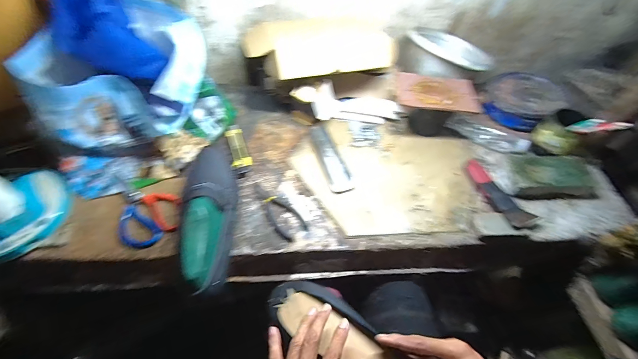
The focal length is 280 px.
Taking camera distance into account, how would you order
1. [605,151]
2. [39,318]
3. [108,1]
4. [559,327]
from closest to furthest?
[108,1], [39,318], [559,327], [605,151]

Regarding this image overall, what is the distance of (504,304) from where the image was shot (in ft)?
2.558

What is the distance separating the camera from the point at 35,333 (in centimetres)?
57.5

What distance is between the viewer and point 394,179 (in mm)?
632

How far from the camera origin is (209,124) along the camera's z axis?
2.089 feet

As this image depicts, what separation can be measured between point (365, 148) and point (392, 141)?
7.6 cm

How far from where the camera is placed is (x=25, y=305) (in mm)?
561

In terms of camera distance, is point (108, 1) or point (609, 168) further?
point (609, 168)

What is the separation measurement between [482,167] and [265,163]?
0.513 m

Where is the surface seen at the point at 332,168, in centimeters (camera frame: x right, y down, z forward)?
(3.0, -2.5, 62.9)

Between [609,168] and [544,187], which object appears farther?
[609,168]

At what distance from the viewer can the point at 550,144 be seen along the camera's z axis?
0.623m

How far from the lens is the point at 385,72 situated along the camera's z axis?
0.775 metres

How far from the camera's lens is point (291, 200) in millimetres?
586

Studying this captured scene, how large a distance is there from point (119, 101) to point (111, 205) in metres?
0.202

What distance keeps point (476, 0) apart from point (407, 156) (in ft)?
1.636

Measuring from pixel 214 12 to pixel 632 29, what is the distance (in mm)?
1155

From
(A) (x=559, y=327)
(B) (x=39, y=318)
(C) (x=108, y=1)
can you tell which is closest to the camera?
(C) (x=108, y=1)

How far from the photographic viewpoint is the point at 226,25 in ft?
2.539

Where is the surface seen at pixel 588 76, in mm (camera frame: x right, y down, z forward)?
(795, -305, 827)

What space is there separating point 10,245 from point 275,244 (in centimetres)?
41.9

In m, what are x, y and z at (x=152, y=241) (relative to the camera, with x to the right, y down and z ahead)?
(-0.304, 0.113, 0.512)

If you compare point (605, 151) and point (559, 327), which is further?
point (605, 151)
